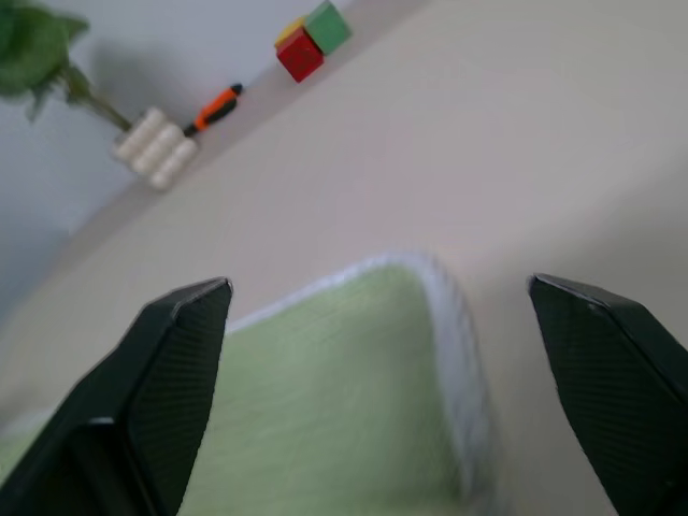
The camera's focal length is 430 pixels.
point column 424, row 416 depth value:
149 millimeters.
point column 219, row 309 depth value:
93 millimeters.
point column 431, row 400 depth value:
151 millimeters.
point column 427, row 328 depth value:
172 millimeters.
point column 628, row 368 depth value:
66 millimeters.
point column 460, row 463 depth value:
130 millimeters.
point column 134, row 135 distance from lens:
556 millimeters.
